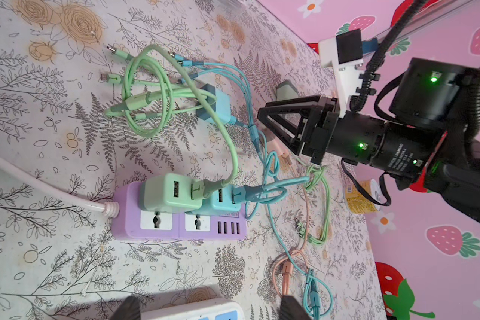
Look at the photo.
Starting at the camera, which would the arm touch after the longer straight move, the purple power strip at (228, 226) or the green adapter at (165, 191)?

the purple power strip

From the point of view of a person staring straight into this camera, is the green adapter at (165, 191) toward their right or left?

right

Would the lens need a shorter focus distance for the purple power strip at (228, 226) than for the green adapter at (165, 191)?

no

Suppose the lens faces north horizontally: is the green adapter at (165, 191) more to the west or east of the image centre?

west

